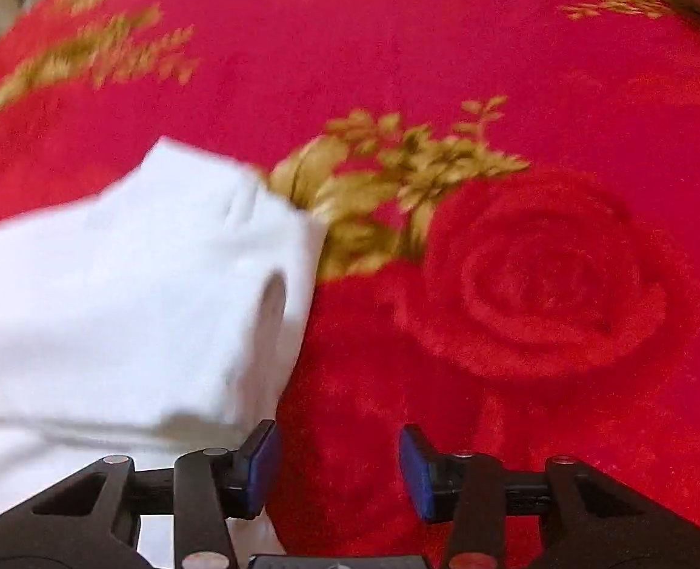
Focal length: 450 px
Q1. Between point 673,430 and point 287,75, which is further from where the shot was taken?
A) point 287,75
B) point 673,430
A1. A) point 287,75

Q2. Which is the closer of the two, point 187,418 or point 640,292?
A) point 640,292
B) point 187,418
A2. B) point 187,418

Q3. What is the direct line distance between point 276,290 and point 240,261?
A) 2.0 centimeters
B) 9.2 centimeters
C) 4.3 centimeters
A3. A) 2.0 centimeters

